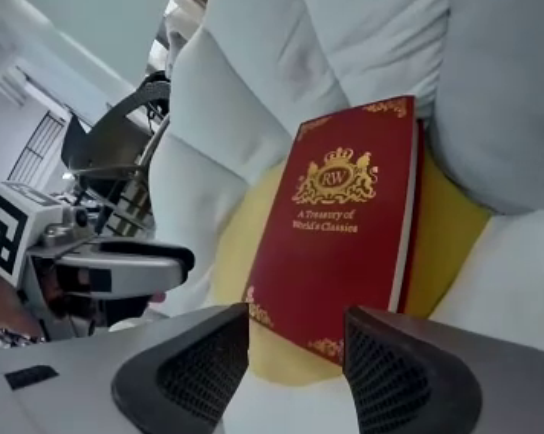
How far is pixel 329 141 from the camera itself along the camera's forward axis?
0.264 meters

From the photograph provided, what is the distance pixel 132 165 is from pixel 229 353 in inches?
30.61

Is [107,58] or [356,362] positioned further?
[107,58]

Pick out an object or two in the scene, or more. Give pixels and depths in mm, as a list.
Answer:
- book (347,222): 209 mm

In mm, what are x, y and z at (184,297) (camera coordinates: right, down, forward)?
(-178, 163, 450)

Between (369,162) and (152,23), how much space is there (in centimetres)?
138.0

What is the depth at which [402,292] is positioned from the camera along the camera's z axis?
0.185 meters

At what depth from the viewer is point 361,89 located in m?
0.248

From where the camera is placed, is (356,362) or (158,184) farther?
(158,184)

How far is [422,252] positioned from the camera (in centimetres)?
19.1

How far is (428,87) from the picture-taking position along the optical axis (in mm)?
186

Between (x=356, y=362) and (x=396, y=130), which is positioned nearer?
(x=356, y=362)

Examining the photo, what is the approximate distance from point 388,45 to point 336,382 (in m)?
0.345

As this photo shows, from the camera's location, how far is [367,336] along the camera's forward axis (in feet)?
0.292

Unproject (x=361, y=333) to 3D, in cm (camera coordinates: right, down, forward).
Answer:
(3.9, 5.3, 9.4)

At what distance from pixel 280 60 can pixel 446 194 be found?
0.285 m

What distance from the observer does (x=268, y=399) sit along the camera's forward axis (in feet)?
0.814

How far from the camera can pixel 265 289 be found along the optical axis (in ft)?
0.844
